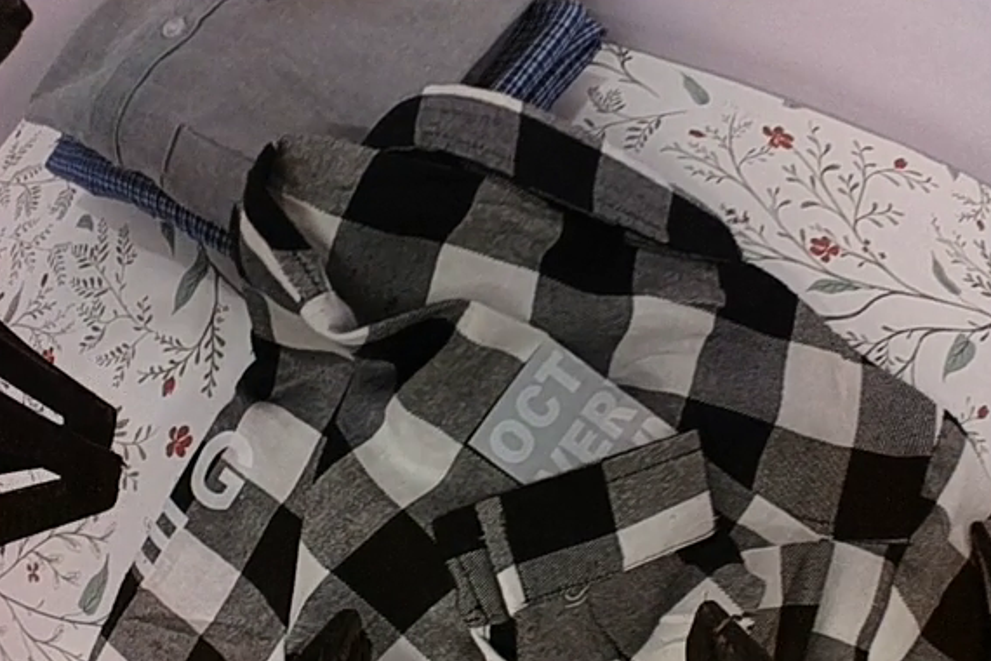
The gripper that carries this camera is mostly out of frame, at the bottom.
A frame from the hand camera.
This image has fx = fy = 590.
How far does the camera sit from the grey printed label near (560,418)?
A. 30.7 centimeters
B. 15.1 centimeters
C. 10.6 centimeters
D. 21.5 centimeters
D.
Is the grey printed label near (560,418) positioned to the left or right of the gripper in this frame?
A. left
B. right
B.
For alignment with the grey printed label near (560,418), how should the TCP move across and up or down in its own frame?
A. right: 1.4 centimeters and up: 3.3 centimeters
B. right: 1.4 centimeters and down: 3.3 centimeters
B.
